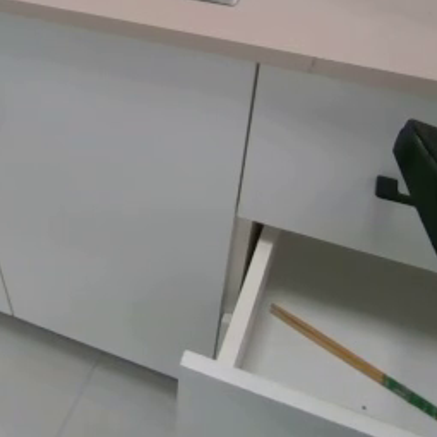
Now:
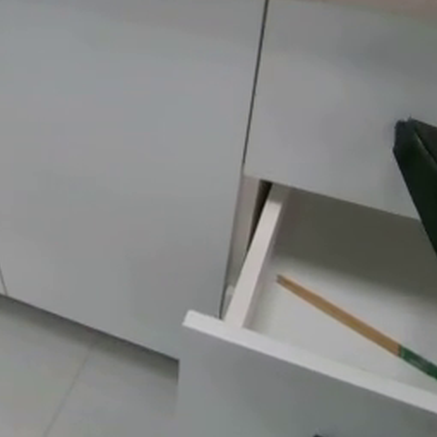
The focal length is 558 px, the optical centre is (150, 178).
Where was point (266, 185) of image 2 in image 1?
[258, 227]
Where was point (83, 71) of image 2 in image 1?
[87, 120]
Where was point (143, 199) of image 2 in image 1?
[143, 235]
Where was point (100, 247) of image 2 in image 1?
[102, 276]
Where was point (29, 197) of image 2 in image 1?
[36, 229]
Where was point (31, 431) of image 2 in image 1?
out of view
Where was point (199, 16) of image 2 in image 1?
[195, 78]
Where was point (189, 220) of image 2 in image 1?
[186, 254]
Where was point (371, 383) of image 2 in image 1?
[350, 420]
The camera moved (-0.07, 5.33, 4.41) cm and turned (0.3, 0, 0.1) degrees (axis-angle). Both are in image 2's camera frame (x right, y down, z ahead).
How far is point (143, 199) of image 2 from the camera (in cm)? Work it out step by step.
In image 1: (143, 235)
Lens distortion: small
Without the rotation = (143, 235) rotated by (-0.3, 0, -0.1) degrees = (143, 238)
Parallax in y = 238 − 199 = 39 px
Pixels from centre = 238 − 178 = 60 px
Depth = (focal length × move down − pixels from centre × move ahead) ÷ parallax = (558 × 5.33 − 60 × 4.41) ÷ 39 = (2974.14 − 264.6) ÷ 39 = 2709.54 ÷ 39 = 69.5 cm
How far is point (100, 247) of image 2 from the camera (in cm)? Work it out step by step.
In image 1: (102, 276)
Lens distortion: small
Without the rotation = (102, 276) rotated by (-0.3, 0, -0.1) degrees = (102, 279)
Parallax in y = 279 − 247 = 32 px
Pixels from centre = 279 − 178 = 101 px
Depth = (focal length × move down − pixels from centre × move ahead) ÷ parallax = (558 × 5.33 − 101 × 4.41) ÷ 32 = (2974.14 − 445.41) ÷ 32 = 2528.73 ÷ 32 = 79.0 cm
